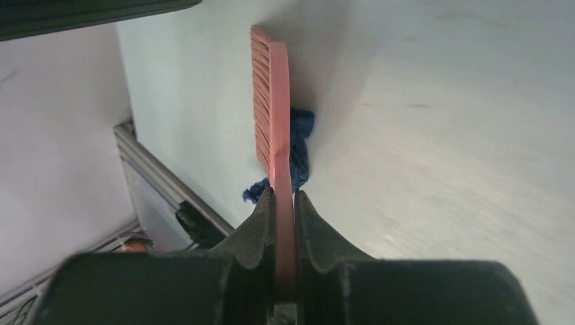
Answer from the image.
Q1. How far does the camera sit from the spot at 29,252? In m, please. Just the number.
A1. 0.540

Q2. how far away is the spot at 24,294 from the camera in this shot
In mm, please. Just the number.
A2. 558

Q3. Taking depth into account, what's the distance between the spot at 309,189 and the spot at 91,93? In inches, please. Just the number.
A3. 16.4

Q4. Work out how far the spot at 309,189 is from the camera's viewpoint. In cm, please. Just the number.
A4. 26.1

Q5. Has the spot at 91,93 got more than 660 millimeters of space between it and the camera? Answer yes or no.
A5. no

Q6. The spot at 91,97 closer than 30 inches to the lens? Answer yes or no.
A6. yes

